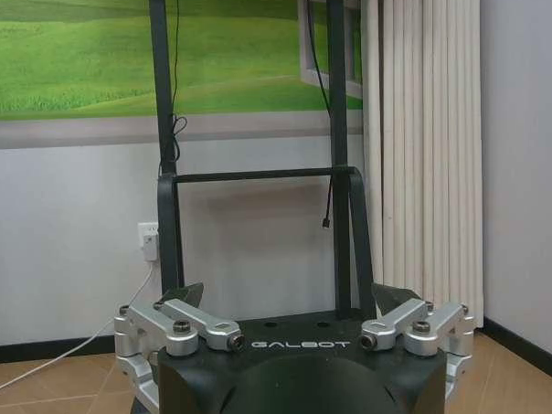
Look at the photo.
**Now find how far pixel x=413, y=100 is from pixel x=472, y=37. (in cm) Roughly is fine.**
Straight line: 26 cm.

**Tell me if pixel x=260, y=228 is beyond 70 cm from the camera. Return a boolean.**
true

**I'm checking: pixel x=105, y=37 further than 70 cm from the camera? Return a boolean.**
true

